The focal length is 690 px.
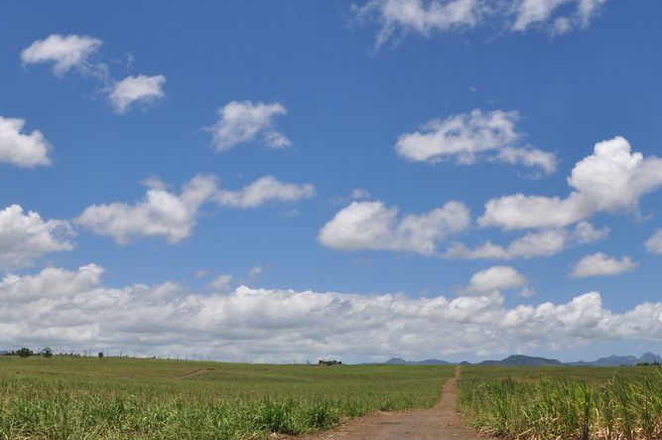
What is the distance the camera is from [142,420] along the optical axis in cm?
1523

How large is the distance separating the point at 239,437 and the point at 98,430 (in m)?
3.14

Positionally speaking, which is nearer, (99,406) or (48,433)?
(48,433)

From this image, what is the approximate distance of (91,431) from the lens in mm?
12428

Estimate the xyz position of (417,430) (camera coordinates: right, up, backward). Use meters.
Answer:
(2.97, -7.23, -23.69)

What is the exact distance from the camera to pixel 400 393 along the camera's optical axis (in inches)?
2126

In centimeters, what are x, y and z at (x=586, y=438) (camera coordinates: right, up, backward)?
(582, -499, -1567)

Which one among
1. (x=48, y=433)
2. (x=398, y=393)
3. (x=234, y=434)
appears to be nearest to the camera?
(x=48, y=433)

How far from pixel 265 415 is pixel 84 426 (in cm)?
653

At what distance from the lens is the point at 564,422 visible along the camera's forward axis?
1634 centimetres

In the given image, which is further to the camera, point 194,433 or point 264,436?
point 264,436

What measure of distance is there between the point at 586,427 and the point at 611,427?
651mm

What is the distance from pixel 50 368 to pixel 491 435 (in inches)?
2714

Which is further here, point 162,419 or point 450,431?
point 450,431

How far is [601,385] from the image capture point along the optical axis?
709 inches

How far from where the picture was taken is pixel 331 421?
23654 mm

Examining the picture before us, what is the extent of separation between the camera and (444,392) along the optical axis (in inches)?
2697

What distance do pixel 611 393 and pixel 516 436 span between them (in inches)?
146

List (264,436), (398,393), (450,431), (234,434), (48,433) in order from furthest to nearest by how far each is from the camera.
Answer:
(398,393) → (450,431) → (264,436) → (234,434) → (48,433)

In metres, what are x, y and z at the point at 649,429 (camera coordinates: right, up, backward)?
(6.78, -4.46, -14.59)

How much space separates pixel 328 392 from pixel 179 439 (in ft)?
125

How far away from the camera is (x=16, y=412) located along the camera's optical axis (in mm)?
14280

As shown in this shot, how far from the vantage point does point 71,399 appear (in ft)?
62.8
